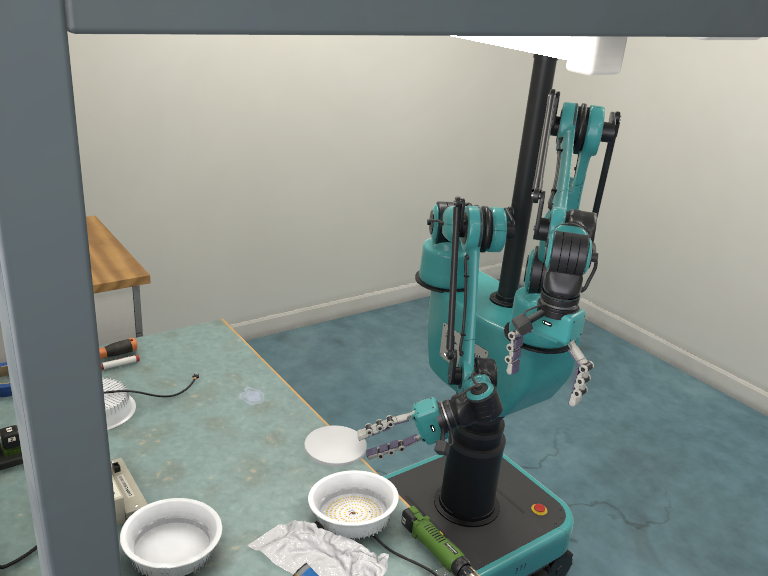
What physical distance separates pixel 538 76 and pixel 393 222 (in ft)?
6.86

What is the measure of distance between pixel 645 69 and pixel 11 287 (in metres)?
3.59

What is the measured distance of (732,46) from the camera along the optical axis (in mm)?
3041

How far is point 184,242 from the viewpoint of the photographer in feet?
10.15

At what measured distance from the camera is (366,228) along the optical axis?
3637mm

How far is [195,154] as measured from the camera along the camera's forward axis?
116.97 inches

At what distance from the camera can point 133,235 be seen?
295.2 cm

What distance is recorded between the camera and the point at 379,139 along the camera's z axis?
11.393ft

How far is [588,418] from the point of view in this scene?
3082 millimetres

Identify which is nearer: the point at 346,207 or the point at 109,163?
the point at 109,163

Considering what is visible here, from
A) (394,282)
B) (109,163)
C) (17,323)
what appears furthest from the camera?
(394,282)

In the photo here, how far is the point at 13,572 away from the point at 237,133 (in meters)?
2.16

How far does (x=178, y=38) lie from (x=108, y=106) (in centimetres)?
36.7

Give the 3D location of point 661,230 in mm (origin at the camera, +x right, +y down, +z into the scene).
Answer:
(1320, -274, 3480)

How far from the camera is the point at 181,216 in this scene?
9.975ft

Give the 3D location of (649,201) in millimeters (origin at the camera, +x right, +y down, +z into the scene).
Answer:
(1272, -414, 3504)

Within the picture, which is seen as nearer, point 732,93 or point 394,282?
point 732,93

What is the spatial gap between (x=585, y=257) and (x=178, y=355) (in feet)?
3.63

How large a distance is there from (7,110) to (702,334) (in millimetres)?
3587

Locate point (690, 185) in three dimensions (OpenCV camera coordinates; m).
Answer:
(1.389, -0.464, 3.313)

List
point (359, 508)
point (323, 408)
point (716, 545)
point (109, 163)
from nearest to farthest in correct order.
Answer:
point (359, 508) < point (716, 545) < point (109, 163) < point (323, 408)

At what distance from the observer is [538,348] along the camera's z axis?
1.70 m

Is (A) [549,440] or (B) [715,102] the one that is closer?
(A) [549,440]
